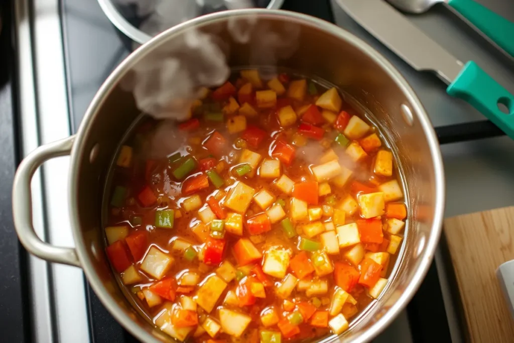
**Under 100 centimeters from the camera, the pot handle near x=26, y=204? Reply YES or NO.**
YES.

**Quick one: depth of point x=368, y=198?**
Approx. 50.9 centimeters.

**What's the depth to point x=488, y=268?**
Approx. 49.7 centimeters.

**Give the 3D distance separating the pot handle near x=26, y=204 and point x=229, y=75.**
Approx. 22.4 centimeters.

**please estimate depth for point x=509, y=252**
Approx. 50.2 centimeters.

